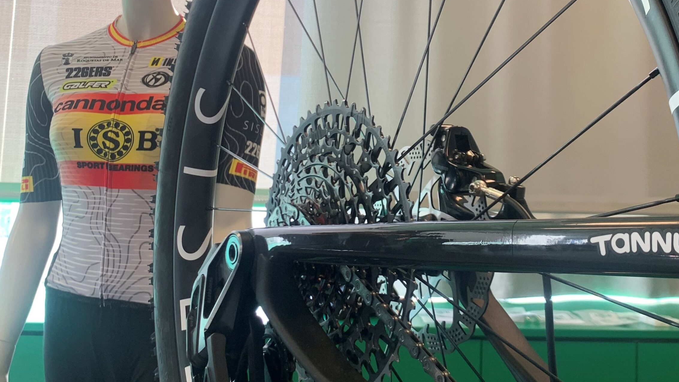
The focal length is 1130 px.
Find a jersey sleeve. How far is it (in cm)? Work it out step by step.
Pixel: (38, 146)
Edges: (38, 54), (40, 202)
Size in the image = sqrt((40 - 38)^2 + (202 - 54)^2) = 148 px
Real size ≈ 27.9 cm
Distance from the camera = focal length * real size / size in the image = 1130 * 27.9 / 148 = 213.0 cm
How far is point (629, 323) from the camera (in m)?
2.665
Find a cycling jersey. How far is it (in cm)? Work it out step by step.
Pixel: (117, 152)
Edges: (74, 292), (182, 18)
Size in the image = sqrt((182 - 74)^2 + (292 - 18)^2) = 295 px
Real size ≈ 52.6 cm
Distance from the camera = focal length * real size / size in the image = 1130 * 52.6 / 295 = 201.5 cm
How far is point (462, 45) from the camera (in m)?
2.808
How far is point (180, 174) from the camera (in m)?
1.661
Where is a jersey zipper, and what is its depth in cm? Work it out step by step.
Pixel: (108, 174)
Edges: (101, 305), (136, 40)
Size in the image = sqrt((136 - 101)^2 + (305 - 40)^2) = 267 px
Real size ≈ 49.5 cm
Distance from the camera = focal length * real size / size in the image = 1130 * 49.5 / 267 = 209.5 cm
